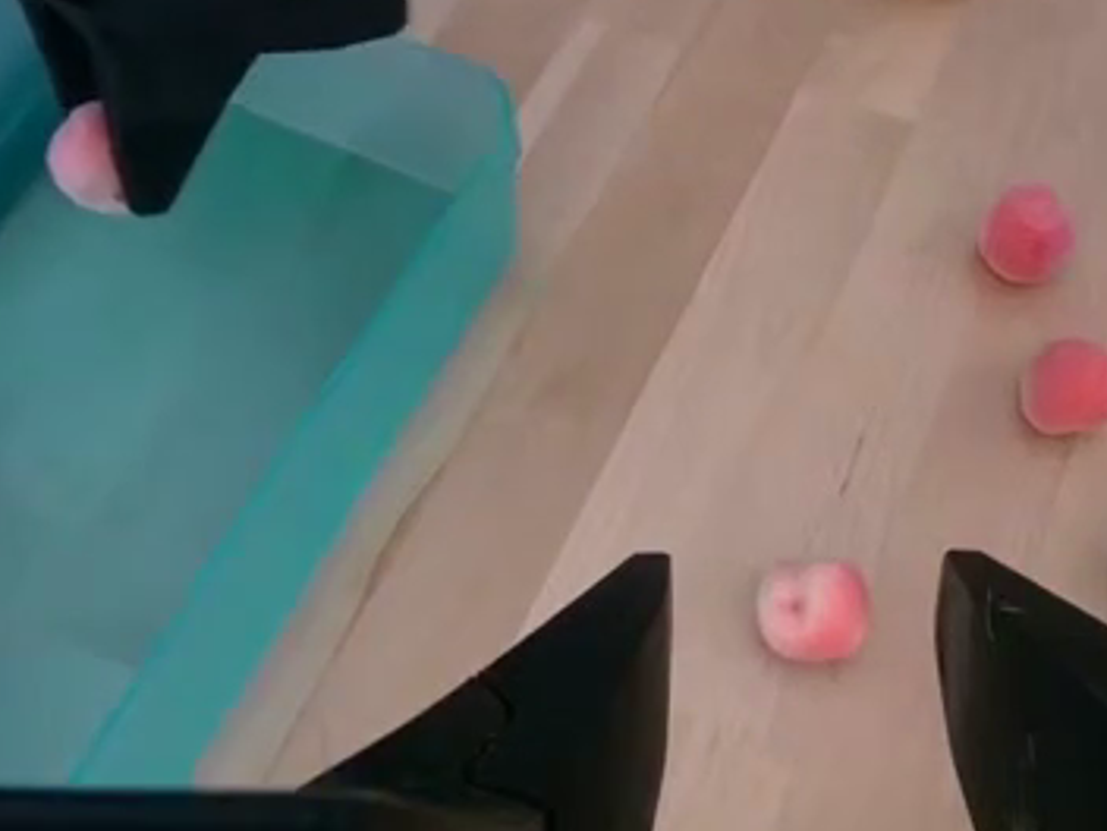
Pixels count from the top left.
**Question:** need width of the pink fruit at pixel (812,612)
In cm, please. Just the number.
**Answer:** 3.3

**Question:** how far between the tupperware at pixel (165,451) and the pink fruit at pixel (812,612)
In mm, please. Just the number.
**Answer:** 216

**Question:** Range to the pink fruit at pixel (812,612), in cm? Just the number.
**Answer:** 29.4

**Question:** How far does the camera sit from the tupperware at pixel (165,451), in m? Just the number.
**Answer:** 0.331

